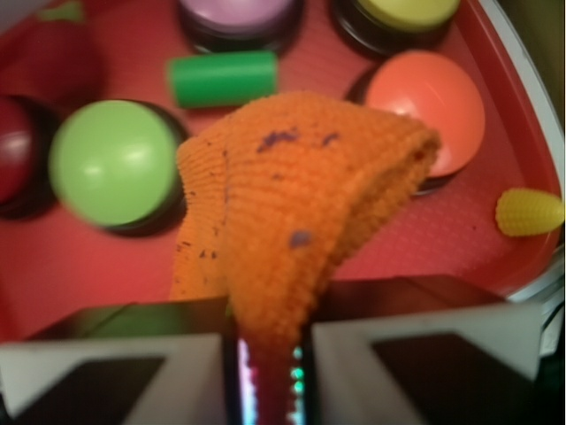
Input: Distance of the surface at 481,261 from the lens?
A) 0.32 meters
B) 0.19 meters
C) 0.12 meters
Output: B) 0.19 meters
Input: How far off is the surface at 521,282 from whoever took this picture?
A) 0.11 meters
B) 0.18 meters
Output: B) 0.18 meters
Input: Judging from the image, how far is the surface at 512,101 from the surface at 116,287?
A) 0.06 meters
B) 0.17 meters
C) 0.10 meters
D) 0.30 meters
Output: D) 0.30 meters
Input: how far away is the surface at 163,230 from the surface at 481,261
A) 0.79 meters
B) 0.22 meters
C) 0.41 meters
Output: B) 0.22 meters
